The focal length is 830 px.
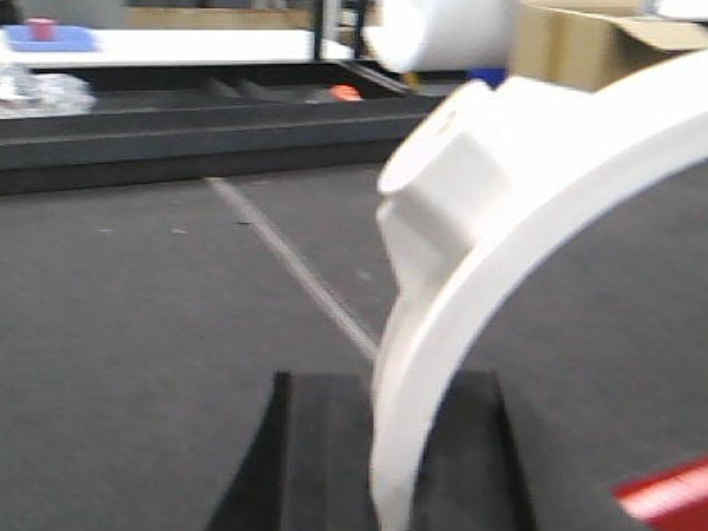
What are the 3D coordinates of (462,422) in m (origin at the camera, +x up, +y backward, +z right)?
(-0.019, -0.102, 0.013)

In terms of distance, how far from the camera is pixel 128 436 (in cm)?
72.8

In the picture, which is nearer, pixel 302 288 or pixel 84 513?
pixel 84 513

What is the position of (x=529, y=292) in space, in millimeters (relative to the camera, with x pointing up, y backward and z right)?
(-33, -1011, 215)

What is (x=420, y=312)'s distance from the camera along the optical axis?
0.10m

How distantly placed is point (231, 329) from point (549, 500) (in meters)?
0.83

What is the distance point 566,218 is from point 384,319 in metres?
0.84

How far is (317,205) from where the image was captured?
4.155 ft

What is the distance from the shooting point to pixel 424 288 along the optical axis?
107 millimetres

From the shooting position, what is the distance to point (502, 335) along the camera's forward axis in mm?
909

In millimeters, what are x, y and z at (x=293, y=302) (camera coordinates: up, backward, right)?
(-42, -962, -69)

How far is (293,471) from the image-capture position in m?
0.09

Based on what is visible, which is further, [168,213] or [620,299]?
[168,213]

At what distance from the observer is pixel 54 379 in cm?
80.1

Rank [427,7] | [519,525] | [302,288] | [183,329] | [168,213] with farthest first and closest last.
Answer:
[427,7] > [168,213] > [302,288] > [183,329] > [519,525]

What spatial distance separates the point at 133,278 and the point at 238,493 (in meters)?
0.95

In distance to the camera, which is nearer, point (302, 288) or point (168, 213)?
point (302, 288)

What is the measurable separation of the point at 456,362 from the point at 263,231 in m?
1.07

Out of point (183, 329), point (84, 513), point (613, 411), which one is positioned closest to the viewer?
point (84, 513)

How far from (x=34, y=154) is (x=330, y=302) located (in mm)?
557

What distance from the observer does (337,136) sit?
1.21 metres

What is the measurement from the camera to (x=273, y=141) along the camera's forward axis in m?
1.28
